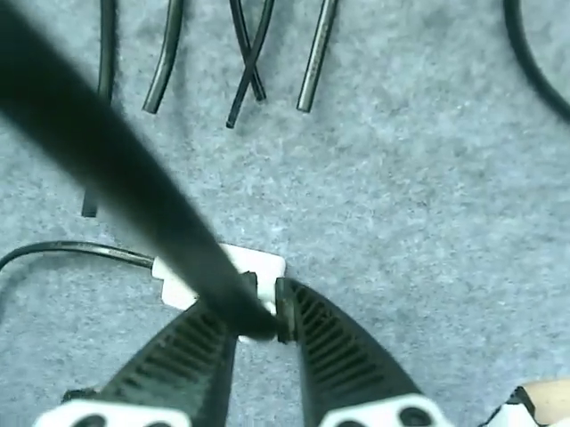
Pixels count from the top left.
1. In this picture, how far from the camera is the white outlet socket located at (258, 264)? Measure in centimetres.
17.1 cm or so.
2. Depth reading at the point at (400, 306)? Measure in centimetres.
Roughly 18.2 cm from the viewpoint.
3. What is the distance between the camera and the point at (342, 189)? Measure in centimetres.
Somewhere near 16.7 cm.
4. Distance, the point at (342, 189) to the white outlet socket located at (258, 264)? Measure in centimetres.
Best guess: 4.8 cm.
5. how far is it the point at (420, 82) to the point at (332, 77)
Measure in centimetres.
Estimated: 3.3 cm.
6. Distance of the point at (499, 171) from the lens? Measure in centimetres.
About 15.8 cm from the camera.
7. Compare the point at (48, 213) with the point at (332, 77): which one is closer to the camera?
The point at (332, 77) is closer to the camera.
